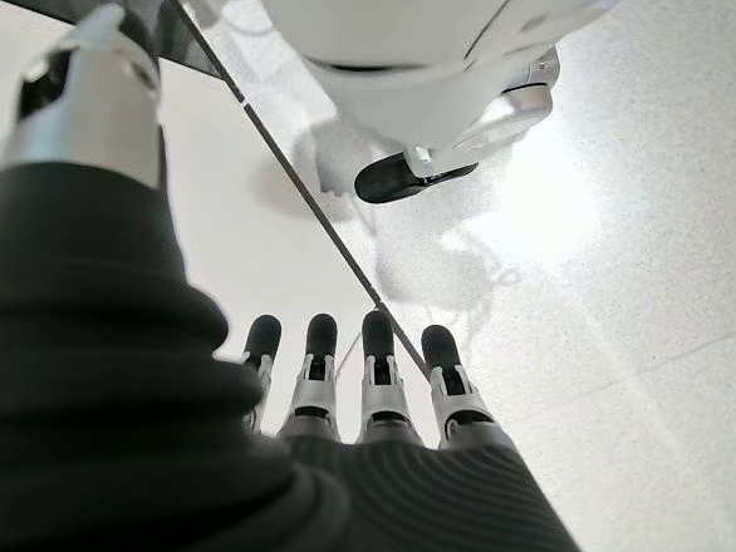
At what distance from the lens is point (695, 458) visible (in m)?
0.68

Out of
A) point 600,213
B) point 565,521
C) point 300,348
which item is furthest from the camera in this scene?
point 565,521

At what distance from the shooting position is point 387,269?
0.68 metres

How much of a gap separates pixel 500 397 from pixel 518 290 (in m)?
0.19

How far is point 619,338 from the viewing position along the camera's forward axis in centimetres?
64.5

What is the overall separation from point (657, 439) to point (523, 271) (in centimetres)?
32.7

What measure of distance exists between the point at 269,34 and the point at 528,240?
0.52 meters

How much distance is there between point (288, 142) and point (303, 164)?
4.6cm

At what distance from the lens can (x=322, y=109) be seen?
0.63 meters

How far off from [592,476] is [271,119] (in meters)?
0.79

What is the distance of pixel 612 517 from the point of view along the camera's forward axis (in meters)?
0.72

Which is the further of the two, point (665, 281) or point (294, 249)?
point (665, 281)

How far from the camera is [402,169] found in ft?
1.93

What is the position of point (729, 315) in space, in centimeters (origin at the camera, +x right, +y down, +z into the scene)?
(49.8, 5.2, 61.3)

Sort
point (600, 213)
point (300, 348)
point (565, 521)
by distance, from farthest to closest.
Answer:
point (565, 521), point (600, 213), point (300, 348)

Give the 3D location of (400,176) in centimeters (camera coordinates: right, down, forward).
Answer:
(4.8, -15.2, 59.3)

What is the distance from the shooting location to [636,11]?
0.53 m

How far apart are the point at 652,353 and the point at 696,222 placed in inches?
7.72

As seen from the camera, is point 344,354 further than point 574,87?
No

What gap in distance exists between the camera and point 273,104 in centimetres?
63.9

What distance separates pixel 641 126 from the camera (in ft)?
1.85

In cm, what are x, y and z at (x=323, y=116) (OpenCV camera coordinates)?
(-7.3, -26.3, 62.8)

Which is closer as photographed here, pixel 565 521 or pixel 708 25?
pixel 708 25
